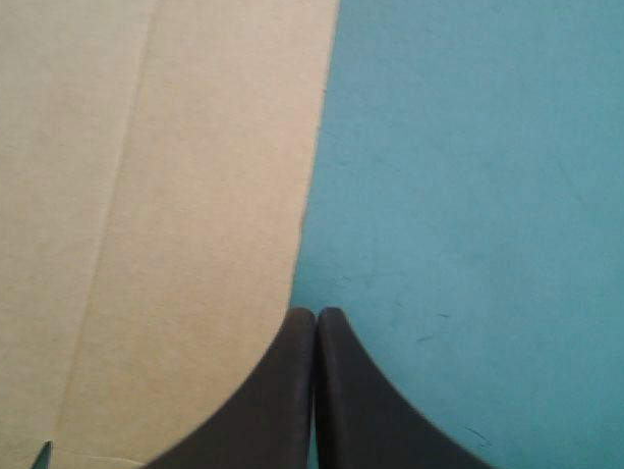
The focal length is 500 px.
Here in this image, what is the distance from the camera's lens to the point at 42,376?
0.814ft

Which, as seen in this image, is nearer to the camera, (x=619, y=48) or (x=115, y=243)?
(x=115, y=243)

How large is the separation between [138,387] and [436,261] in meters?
0.164

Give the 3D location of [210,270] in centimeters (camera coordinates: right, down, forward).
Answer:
(-5.2, 1.9, 26.0)

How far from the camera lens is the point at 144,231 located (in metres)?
0.259

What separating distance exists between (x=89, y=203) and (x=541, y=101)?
25.3cm

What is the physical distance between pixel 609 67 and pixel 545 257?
12.0 centimetres

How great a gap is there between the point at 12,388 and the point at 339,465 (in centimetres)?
23.8

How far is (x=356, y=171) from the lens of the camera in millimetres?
272

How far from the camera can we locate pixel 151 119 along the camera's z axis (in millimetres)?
266

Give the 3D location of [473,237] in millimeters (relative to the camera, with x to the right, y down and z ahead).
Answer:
(87, 1, 273)

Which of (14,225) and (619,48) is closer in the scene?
(14,225)

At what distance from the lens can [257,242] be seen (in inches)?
10.38

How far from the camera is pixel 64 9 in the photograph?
0.879 ft

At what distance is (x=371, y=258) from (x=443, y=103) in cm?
9.7

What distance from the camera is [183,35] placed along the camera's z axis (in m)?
0.272

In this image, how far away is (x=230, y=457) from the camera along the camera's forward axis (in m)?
0.065

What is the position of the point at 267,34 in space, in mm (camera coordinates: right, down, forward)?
(-25, -112, 277)

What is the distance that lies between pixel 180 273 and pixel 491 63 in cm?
20.8

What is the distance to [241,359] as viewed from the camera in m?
0.257
